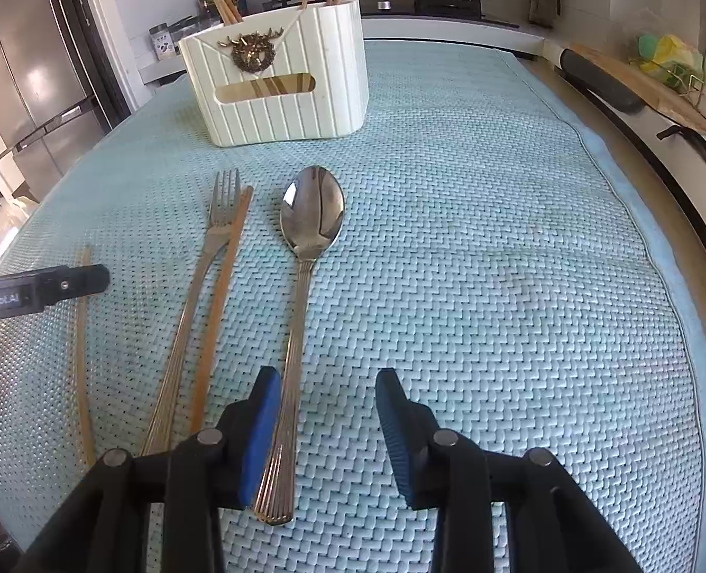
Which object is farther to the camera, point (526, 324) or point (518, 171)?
point (518, 171)

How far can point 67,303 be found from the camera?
0.185m

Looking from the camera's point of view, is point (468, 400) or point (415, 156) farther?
point (415, 156)

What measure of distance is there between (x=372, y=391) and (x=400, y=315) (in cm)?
4.2

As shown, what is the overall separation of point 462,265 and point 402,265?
3.5 cm

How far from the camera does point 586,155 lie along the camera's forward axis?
251 millimetres

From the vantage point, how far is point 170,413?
133mm

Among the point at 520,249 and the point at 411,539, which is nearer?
the point at 411,539

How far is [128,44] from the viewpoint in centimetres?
53.2

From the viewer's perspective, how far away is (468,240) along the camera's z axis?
19.0cm

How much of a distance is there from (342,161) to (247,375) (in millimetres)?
179

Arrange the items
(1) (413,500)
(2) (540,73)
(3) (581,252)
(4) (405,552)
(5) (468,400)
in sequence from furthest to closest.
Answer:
(2) (540,73)
(3) (581,252)
(5) (468,400)
(4) (405,552)
(1) (413,500)

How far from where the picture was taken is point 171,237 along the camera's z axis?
21.5 cm

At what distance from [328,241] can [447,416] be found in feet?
0.378

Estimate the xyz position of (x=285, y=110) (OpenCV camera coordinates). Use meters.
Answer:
(-0.058, -0.158, 0.256)

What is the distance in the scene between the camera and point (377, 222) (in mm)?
205

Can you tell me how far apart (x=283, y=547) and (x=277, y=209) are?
20.3 centimetres

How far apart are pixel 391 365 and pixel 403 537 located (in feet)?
0.255

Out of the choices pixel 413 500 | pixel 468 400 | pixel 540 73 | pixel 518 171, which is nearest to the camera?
pixel 413 500

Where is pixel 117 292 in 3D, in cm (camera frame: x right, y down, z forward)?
(-16.6, 0.4, 18.6)

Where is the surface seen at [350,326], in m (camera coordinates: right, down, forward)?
(-0.001, 0.019, 0.159)

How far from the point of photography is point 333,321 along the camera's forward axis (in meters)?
0.162

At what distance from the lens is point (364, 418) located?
0.430 feet
